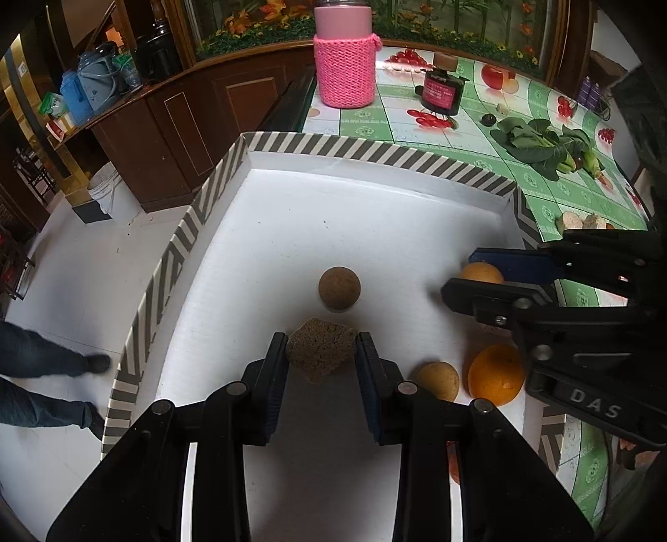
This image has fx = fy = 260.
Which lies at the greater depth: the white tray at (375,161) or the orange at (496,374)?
The white tray sits farther back.
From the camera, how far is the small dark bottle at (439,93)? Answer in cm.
25.5 centimetres, roughly.
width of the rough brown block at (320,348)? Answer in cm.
I'd say 2.9 centimetres.
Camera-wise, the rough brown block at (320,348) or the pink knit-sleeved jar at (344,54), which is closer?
The rough brown block sits closer.
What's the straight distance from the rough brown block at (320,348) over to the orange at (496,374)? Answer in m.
0.086 metres or so.
